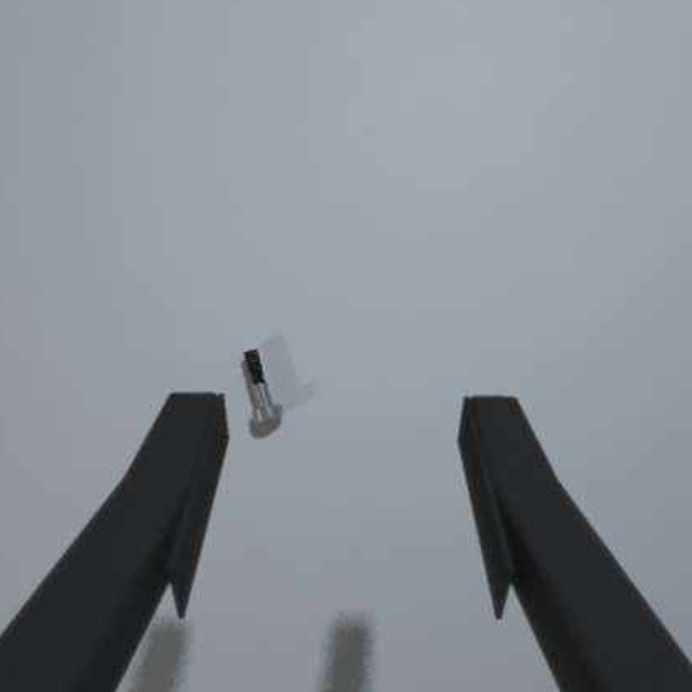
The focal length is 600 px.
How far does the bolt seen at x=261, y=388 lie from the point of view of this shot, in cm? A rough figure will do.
22
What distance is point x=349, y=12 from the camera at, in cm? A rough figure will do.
24
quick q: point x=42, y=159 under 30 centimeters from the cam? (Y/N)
Y
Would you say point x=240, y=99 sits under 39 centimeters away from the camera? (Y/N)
Y
